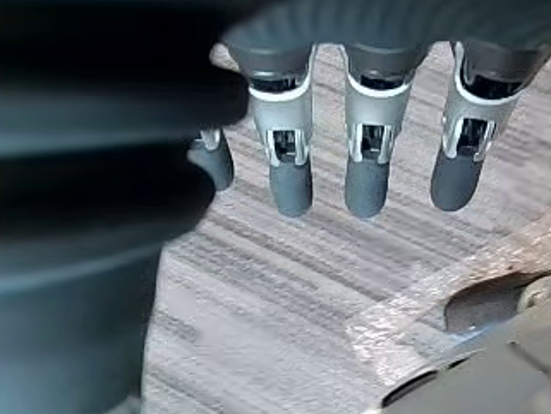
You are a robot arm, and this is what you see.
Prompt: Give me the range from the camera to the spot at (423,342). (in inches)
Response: About 21.3 inches.

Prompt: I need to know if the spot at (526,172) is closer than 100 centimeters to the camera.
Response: Yes

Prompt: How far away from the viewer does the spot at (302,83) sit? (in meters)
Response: Close to 0.146 meters.

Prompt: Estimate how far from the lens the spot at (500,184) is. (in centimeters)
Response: It's about 53.6 centimeters away.

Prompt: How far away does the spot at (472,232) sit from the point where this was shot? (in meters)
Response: Around 0.542 meters.

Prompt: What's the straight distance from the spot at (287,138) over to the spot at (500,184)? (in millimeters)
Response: About 440 millimeters, straight-line.

